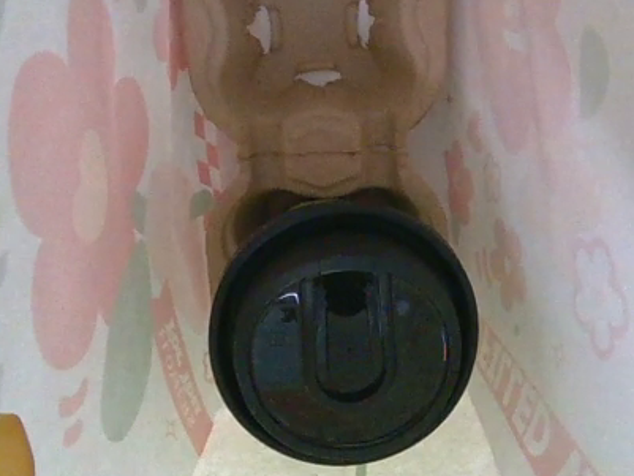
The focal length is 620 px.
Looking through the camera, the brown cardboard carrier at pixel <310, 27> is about 289 mm away.
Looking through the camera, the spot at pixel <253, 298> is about 181 mm away.
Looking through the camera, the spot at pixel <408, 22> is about 254 mm away.
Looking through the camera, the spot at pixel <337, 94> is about 274 mm away.
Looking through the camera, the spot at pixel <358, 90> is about 273 mm away.
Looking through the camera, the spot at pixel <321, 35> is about 290 mm away.
